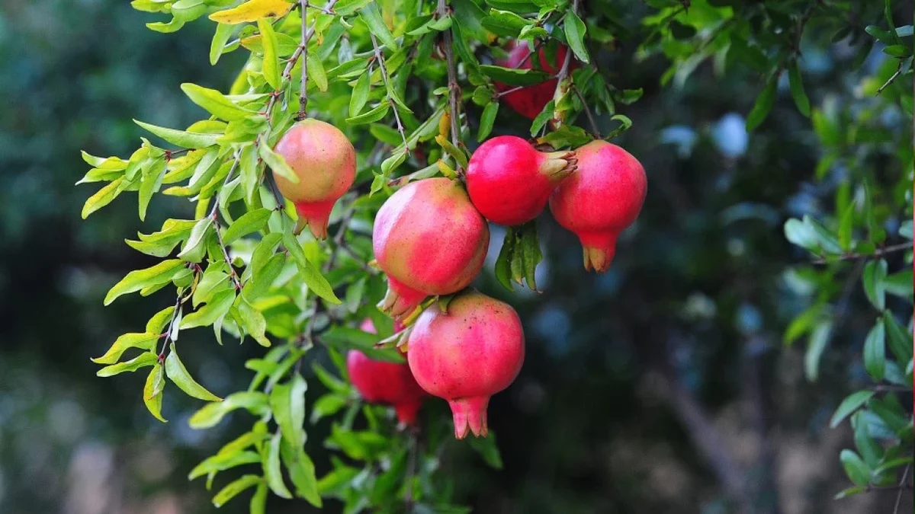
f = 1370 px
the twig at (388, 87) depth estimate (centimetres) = 95.2
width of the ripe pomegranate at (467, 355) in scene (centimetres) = 8.1
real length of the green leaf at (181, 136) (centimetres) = 5.8
